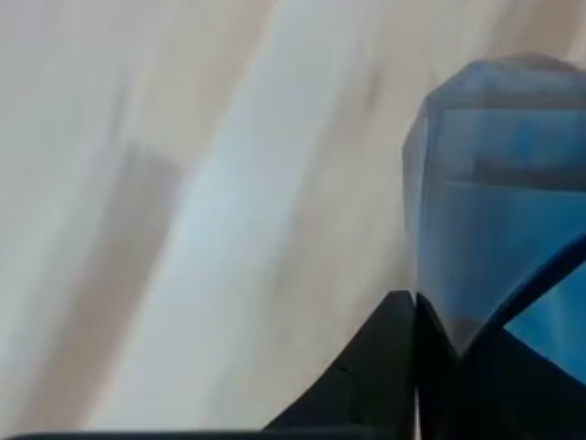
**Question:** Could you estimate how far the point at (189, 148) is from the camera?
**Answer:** About 0.257 meters

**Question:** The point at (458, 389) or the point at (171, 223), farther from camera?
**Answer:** The point at (171, 223)

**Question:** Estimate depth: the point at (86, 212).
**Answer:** About 0.258 meters

